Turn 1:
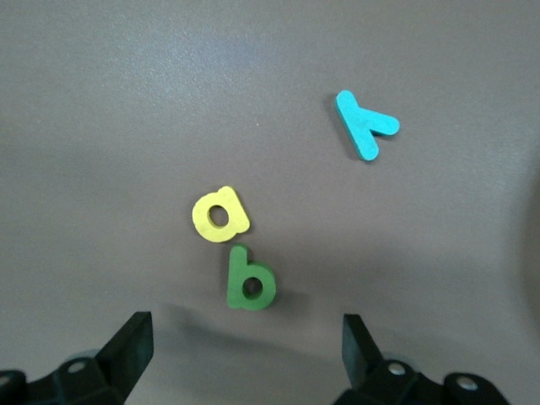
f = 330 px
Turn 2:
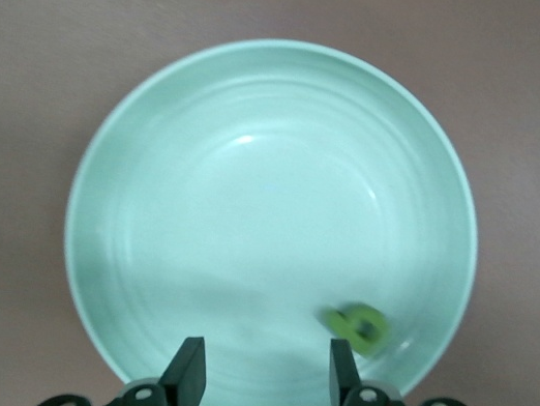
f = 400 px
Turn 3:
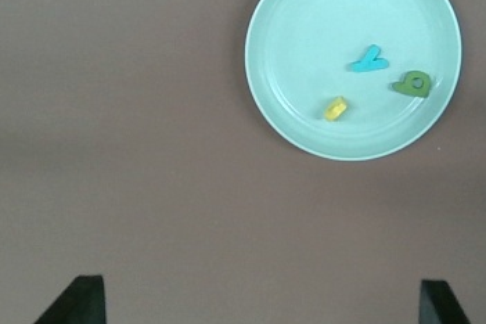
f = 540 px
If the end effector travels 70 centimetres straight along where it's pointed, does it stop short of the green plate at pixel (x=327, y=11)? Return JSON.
{"value": false}
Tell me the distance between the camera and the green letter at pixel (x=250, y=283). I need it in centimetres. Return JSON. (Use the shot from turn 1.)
{"value_cm": 17.1}
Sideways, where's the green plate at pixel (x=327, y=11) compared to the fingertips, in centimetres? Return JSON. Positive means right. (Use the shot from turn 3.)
{"right_cm": 3.7}
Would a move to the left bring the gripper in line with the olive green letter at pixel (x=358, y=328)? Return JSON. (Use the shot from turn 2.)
{"value": false}
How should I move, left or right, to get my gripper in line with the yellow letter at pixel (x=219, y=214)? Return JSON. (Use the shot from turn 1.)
{"value": "left"}
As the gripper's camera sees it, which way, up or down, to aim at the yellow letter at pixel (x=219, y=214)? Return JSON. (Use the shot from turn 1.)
{"value": "up"}
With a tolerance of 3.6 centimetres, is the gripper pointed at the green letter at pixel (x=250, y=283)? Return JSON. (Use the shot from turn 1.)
{"value": true}
